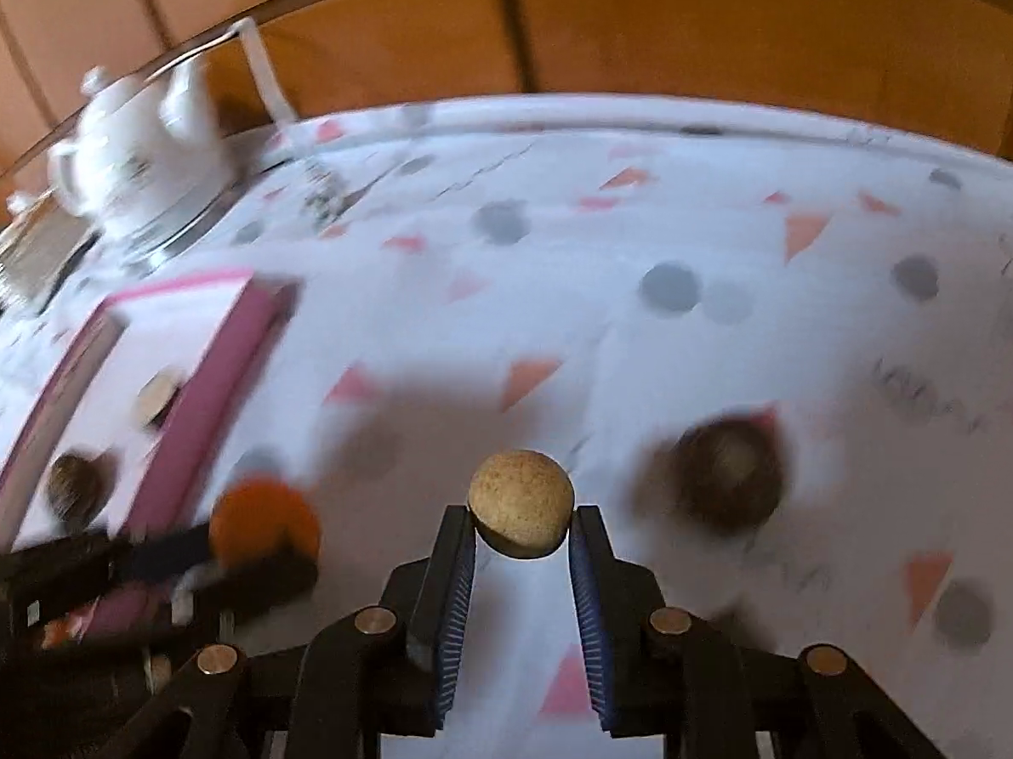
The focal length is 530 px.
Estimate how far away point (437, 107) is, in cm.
36.9
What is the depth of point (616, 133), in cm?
33.5
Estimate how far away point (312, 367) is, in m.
0.257
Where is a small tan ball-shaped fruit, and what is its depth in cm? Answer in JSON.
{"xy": [520, 499], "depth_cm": 11.4}
